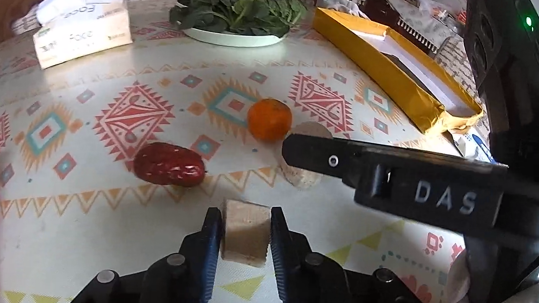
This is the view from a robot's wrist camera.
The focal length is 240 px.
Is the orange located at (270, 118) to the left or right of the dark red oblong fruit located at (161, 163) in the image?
right
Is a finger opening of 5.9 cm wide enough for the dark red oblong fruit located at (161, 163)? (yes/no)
Yes
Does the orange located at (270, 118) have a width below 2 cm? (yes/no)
No
